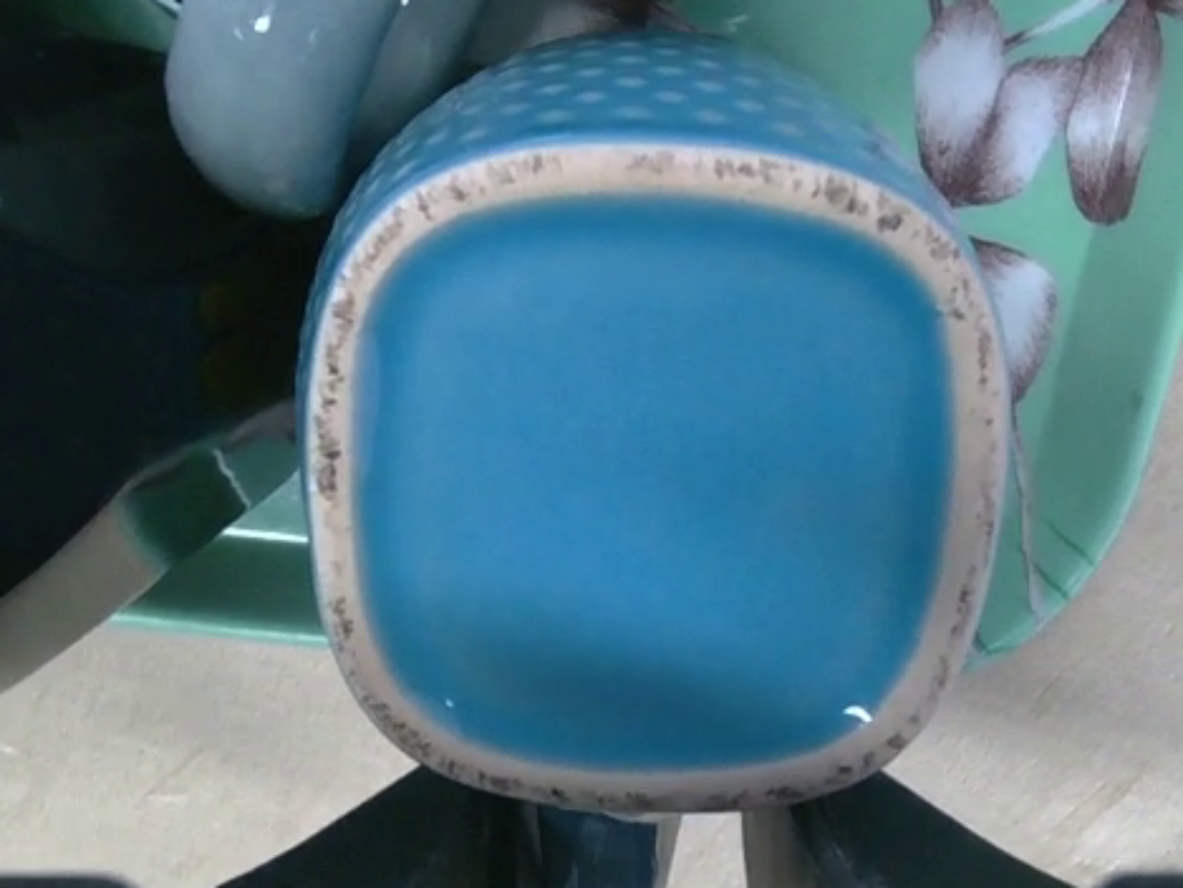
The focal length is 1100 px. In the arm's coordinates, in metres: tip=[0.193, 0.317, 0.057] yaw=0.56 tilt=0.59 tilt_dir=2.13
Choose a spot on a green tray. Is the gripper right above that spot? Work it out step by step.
Green tray: at (836, 16)
Spot straight below the gripper: (646, 686)
Error right in the picture ≈ 0.029 m
Error up in the picture ≈ 0.091 m
Picture right, in the arm's axes = (cos(yaw), sin(yaw)) = (cos(0.56), sin(0.56)) = (0.847, 0.531)
Picture up, in the arm's axes = (-sin(yaw), cos(yaw)) = (-0.531, 0.847)
Move = error right × picture right + error up × picture up = 0.029 × (0.847, 0.531) + 0.091 × (-0.531, 0.847) = (-0.024, 0.092) m
Goal = tip + move = (0.193, 0.317) + (-0.024, 0.092) = (0.169, 0.409) m
Length of the move = √((-0.024)² + 0.092²) = 0.095 m
Lined up (within 0.02 m)? 0.095 ≥ 0.02, so no
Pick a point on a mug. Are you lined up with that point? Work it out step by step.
Mug: at (657, 387)
Spot straight below the gripper: (646, 686)
Error right in the picture ≈ 0.001 m
Error up in the picture ≈ 0.049 m
Picture right, in the arm's axes = (cos(yaw), sin(yaw)) = (cos(0.56), sin(0.56)) = (0.847, 0.531)
Picture up, in the arm's axes = (-sin(yaw), cos(yaw)) = (-0.531, 0.847)
Move = error right × picture right + error up × picture up = 0.001 × (0.847, 0.531) + 0.049 × (-0.531, 0.847) = (-0.025, 0.042) m
Goal = tip + move = (0.193, 0.317) + (-0.025, 0.042) = (0.168, 0.359) m
Length of the move = √((-0.025)² + 0.042²) = 0.049 m
Lined up (within 0.02 m)? 0.049 ≥ 0.02, so no
